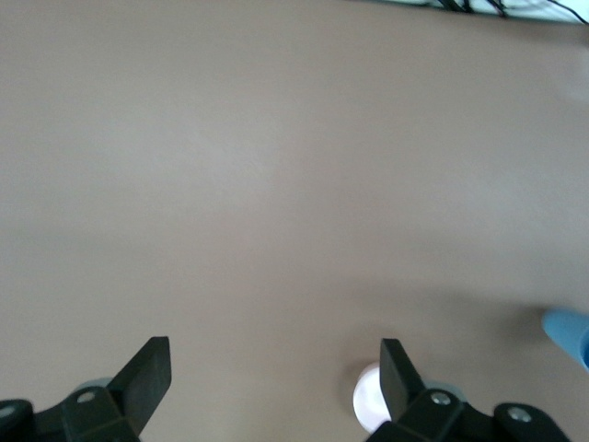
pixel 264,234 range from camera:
618 millimetres
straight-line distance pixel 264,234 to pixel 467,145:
370 millimetres
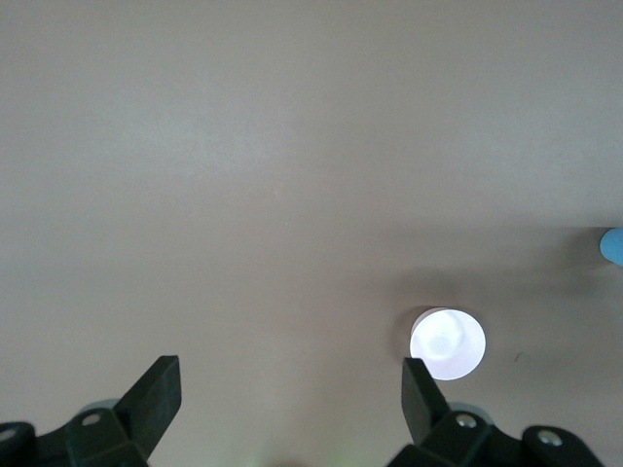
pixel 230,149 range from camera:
595 millimetres
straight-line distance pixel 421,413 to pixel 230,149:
538 millimetres
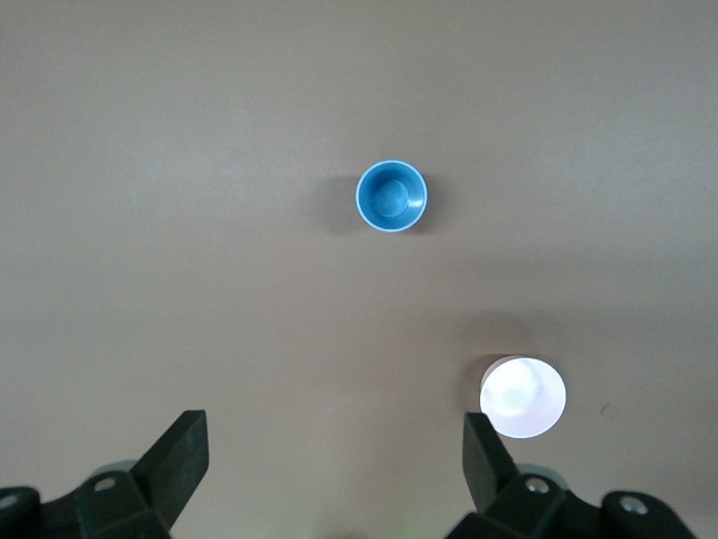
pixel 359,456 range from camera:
668 millimetres
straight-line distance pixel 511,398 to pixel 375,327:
227 millimetres
